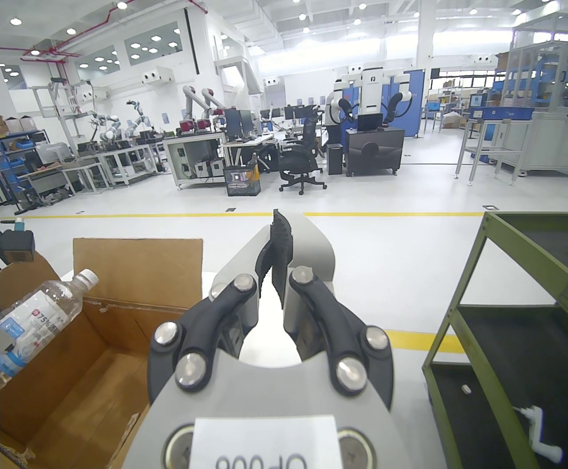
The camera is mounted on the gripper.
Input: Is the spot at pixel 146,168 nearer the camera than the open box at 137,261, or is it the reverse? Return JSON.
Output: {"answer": "open box at 137,261"}
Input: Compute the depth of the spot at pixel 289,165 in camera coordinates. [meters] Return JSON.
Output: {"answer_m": 2.869}
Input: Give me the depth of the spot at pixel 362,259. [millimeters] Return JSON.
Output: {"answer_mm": 1605}
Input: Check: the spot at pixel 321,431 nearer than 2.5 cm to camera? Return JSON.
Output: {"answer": false}
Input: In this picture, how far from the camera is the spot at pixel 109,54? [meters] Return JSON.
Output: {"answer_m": 5.212}
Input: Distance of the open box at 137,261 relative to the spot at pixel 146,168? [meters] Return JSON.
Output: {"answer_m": 5.131}
